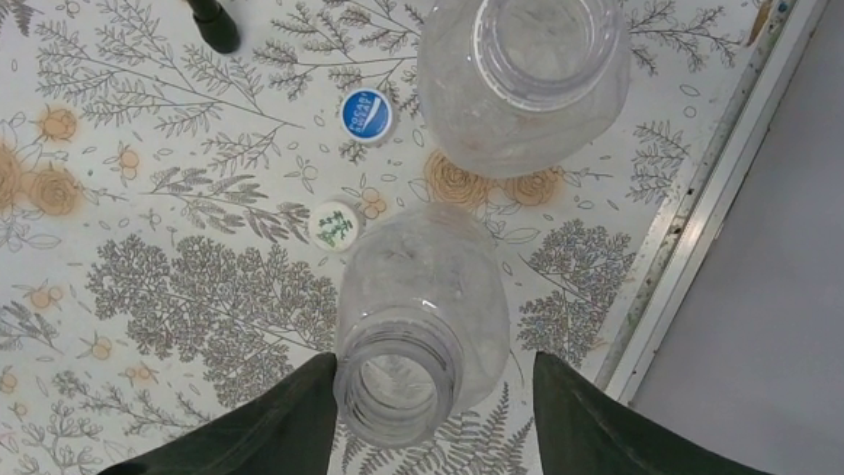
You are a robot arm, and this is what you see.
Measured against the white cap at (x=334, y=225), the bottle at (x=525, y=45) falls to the right in the image.
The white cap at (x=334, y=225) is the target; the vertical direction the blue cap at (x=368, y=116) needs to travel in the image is down.
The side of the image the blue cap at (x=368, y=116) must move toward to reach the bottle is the right.
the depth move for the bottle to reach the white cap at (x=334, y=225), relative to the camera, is farther
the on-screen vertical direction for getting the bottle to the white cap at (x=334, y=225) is down
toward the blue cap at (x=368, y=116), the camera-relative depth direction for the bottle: farther
